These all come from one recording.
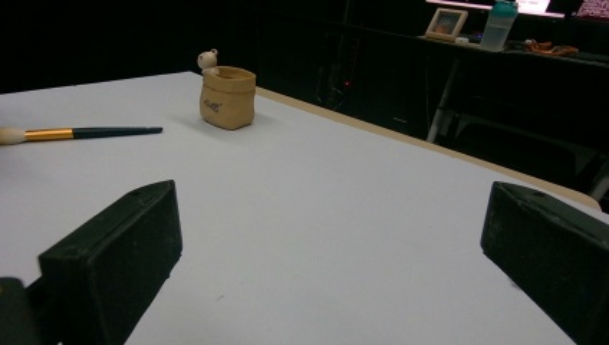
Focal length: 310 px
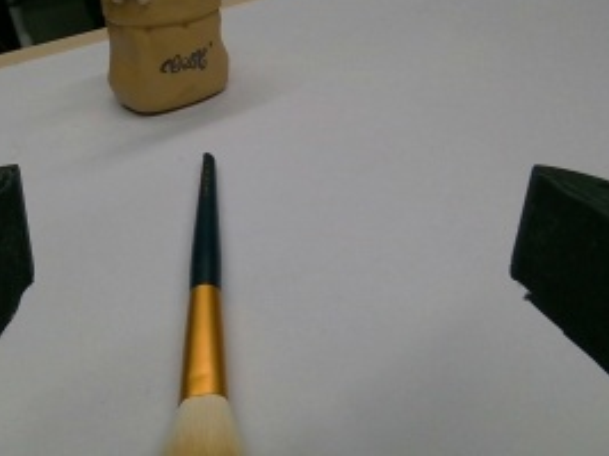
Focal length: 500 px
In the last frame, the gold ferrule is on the left.
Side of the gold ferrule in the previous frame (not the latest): left.
